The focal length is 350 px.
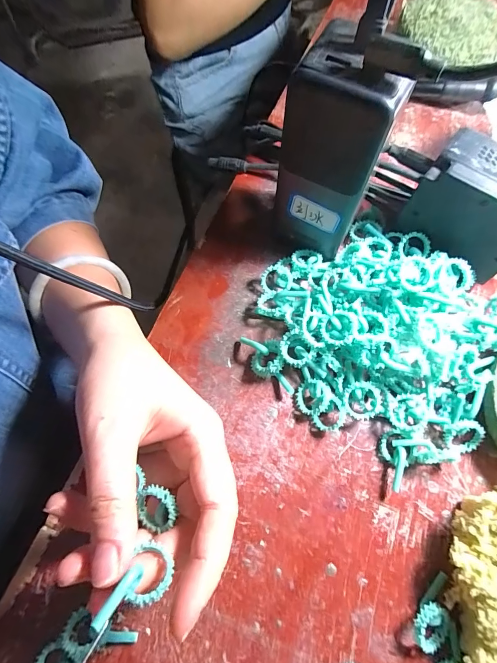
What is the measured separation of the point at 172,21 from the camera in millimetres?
393

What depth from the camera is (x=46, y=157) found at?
29.2cm

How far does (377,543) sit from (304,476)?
0.180ft

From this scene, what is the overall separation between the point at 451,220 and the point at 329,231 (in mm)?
81

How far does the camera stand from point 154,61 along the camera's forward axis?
0.554 m

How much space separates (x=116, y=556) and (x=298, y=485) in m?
0.112

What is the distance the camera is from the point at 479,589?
0.563ft

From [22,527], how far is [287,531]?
0.361m

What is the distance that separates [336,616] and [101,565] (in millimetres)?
136

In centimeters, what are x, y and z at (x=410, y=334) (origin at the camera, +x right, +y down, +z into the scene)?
(10.0, 0.2, 21.7)

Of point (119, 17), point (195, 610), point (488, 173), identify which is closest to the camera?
point (195, 610)

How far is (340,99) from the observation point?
166 mm

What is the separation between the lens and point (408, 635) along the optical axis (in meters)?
0.190

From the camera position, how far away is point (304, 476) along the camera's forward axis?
8.64 inches

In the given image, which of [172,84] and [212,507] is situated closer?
[212,507]

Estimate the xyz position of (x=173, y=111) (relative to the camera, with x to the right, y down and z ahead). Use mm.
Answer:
(-126, -367, 583)

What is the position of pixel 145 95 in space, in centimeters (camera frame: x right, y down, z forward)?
(-42.7, -97.1, 144.0)

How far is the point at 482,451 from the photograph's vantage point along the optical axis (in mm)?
227

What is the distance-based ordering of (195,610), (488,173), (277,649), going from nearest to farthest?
1. (195,610)
2. (277,649)
3. (488,173)

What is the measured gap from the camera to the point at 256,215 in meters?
0.295

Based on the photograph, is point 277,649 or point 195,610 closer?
point 195,610

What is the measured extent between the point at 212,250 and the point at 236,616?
241mm

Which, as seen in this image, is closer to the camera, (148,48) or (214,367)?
(214,367)
